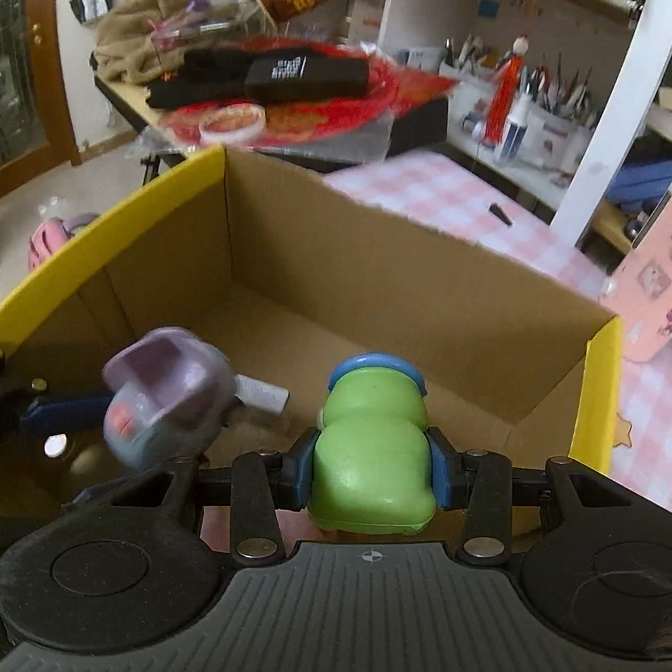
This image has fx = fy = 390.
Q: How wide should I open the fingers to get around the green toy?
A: Around 3.6 centimetres
